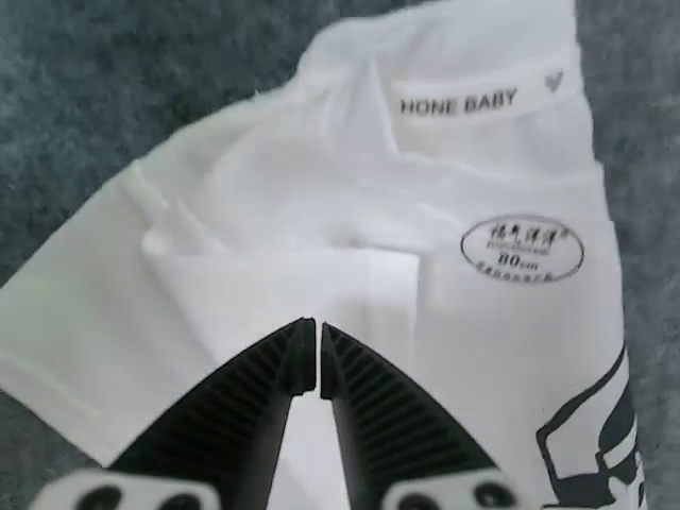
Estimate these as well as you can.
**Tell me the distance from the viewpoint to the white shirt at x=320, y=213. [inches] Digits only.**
5.6

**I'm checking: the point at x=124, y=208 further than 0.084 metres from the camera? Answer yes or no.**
Yes.

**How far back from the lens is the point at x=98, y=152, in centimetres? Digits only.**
14.6

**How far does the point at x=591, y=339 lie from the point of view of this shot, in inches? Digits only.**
6.2

